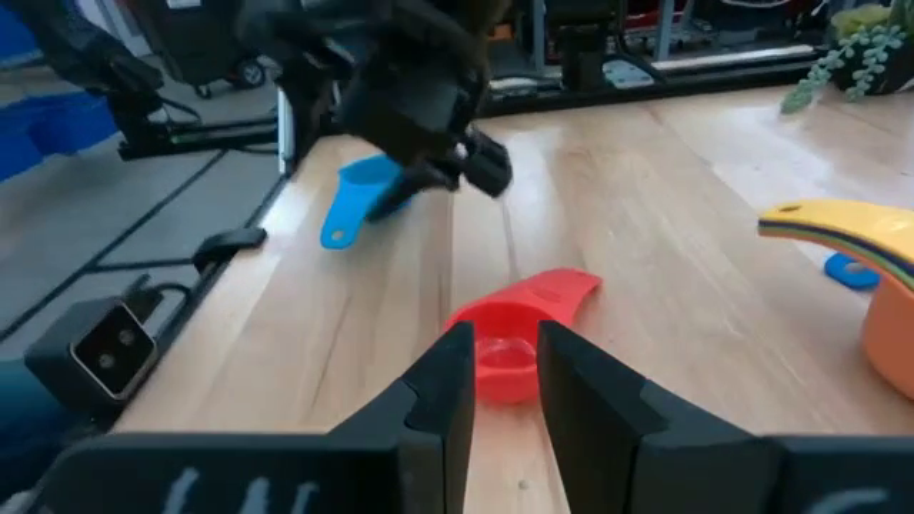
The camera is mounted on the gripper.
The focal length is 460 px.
[request] Robot, how far forward along the tool axis is the red cup at (544,299) from your fingertips? Roughly is fine.
[reply] 13 centimeters along the approach axis.
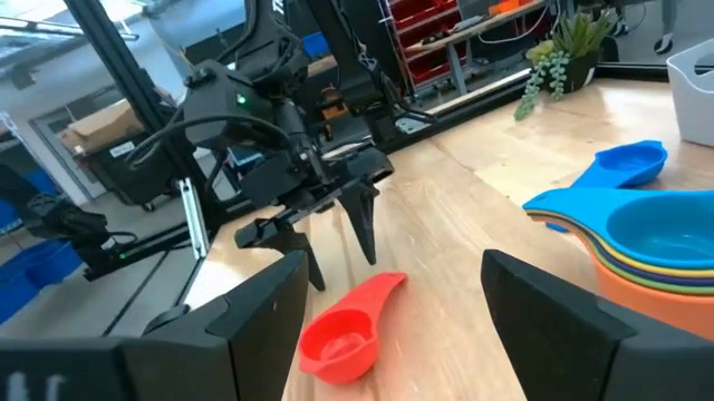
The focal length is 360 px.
[request] Robot, how far forward along the tool axis is the blue scoop at (628,165) from your fingertips? Roughly is fine.
[reply] 24 centimeters along the approach axis.
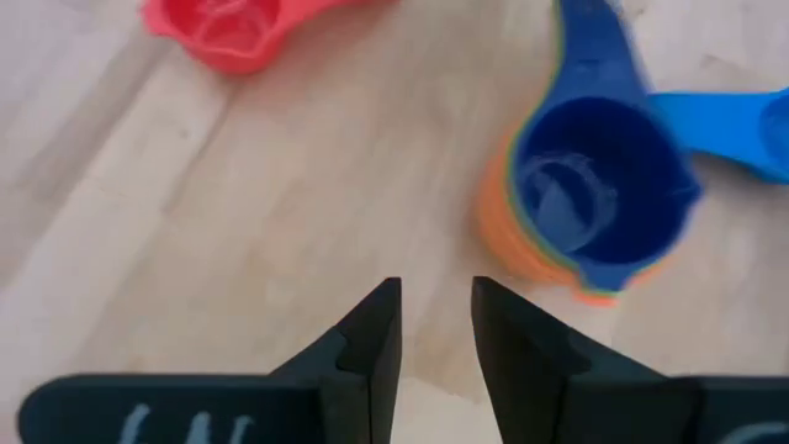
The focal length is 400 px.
[request] Robot, how far forward along the tool axis is the red cup at (231,31) from your fingertips? Roughly is fine.
[reply] 14 centimeters along the approach axis.
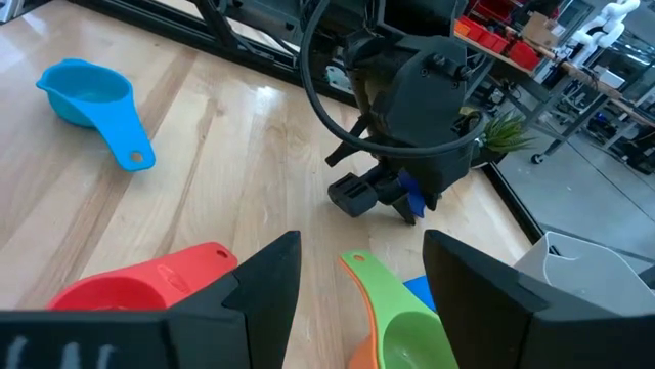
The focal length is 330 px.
[request] Robot, how far forward along the tool axis is the light blue cup at (87,88) from your fingertips? Roughly is fine.
[reply] 22 centimeters along the approach axis.
